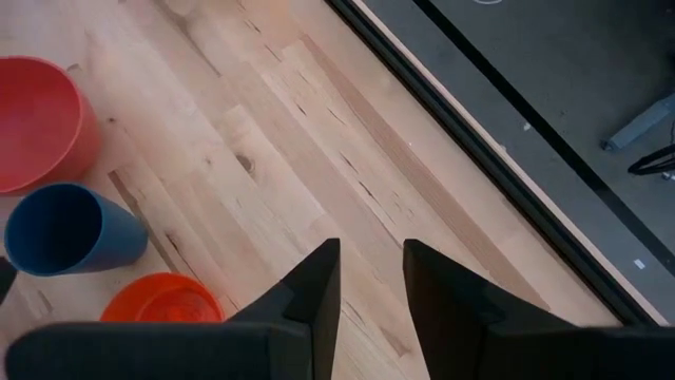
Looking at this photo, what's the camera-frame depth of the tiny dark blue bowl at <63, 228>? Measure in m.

Approximately 0.322 m.

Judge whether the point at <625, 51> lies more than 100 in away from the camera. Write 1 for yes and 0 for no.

0

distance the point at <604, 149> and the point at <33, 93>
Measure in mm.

Approximately 1901 mm.

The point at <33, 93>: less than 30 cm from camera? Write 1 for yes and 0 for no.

0

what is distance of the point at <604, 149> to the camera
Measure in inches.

The point at <604, 149> sits about 59.4 in away.

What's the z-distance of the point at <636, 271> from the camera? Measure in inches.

53.9 in or so.

